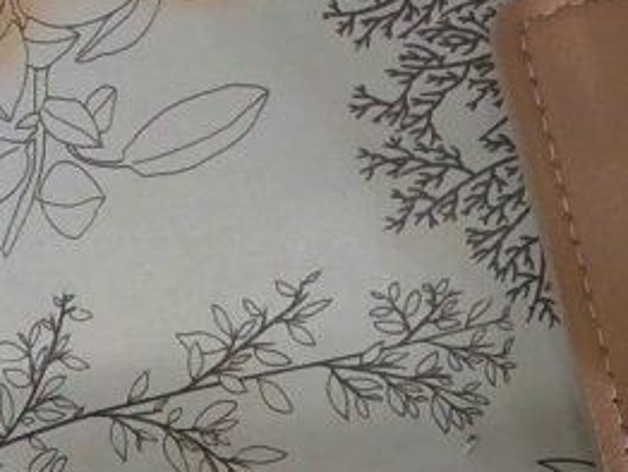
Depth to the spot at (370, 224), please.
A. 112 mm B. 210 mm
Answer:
A
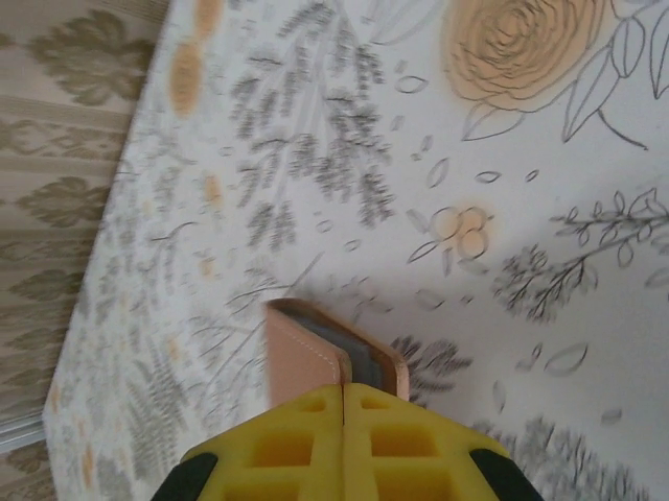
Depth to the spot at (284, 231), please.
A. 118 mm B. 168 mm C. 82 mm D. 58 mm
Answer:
B
